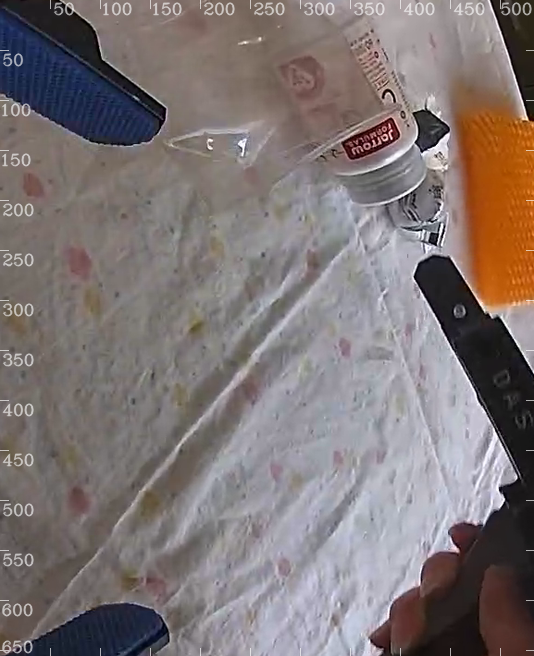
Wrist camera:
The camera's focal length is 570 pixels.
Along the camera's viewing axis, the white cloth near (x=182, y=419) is 20.9 centimetres out.
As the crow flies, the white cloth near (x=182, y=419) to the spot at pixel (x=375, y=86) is 15.2 centimetres.
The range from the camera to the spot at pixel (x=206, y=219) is 21.4 centimetres.
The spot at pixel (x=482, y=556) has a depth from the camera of 19.5 centimetres.
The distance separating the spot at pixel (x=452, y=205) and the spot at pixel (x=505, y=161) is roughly 5.5 centimetres.
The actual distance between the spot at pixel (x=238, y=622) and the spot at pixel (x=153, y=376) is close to 12.0 centimetres.
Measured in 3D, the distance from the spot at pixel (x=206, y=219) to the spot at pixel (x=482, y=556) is 16.7 centimetres.
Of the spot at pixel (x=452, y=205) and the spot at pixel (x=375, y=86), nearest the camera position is the spot at pixel (x=375, y=86).
